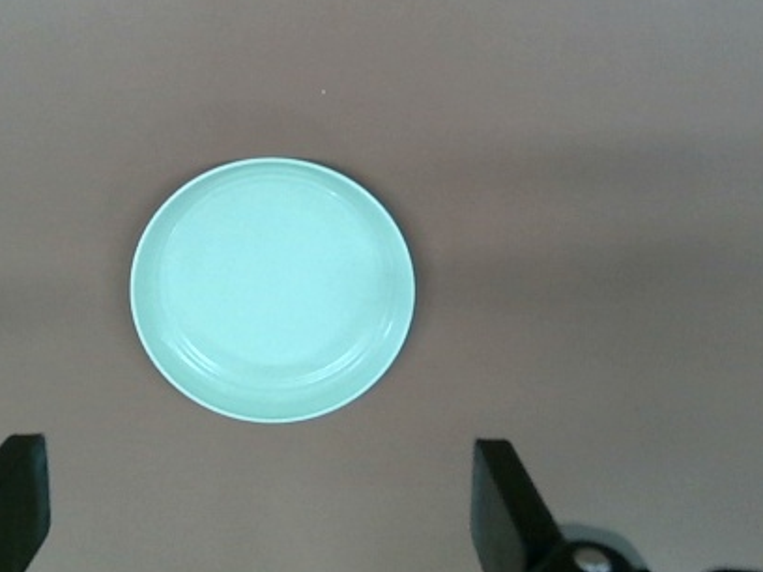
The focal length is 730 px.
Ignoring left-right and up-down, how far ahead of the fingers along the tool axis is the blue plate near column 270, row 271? Roughly 356 mm.
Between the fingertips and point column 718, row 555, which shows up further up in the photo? The fingertips.
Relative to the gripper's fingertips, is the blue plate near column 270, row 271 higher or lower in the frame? Higher.
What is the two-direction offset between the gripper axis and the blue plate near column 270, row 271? Left by 18 mm; down by 39 mm.
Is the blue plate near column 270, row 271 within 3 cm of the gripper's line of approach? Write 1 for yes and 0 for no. 0
